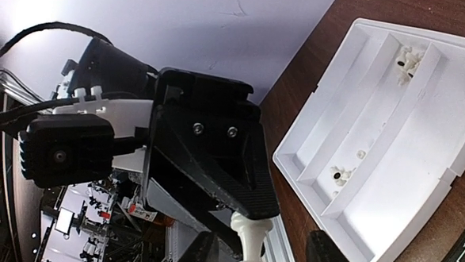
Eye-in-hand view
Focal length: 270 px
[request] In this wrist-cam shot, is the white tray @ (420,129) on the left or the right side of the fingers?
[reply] I'd say right.
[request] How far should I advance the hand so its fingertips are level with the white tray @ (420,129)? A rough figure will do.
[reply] About 7 inches, forward only.
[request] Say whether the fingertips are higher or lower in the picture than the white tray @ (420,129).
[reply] In the picture, the fingertips appear lower than the white tray @ (420,129).
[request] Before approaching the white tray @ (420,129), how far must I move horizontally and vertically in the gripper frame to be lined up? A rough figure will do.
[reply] Move 8 inches right and 2 inches down.
